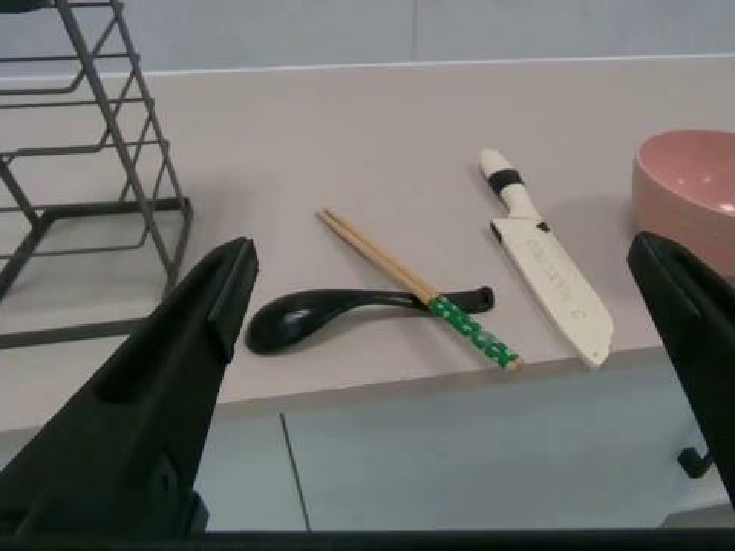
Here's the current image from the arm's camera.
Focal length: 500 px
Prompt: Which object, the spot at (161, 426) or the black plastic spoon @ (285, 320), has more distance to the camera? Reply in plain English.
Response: Ranking the spot at (161, 426) and the black plastic spoon @ (285, 320) by depth, the farther comes out as the black plastic spoon @ (285, 320).

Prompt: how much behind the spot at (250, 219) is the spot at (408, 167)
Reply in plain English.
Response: Subtracting the depth of the spot at (250, 219) from that of the spot at (408, 167) gives 6.7 centimeters.

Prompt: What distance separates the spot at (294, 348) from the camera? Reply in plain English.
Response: The distance from the camera to the spot at (294, 348) is 32.4 centimeters.

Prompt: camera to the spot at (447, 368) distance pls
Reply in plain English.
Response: The camera is separated from the spot at (447, 368) by 30.7 centimeters.

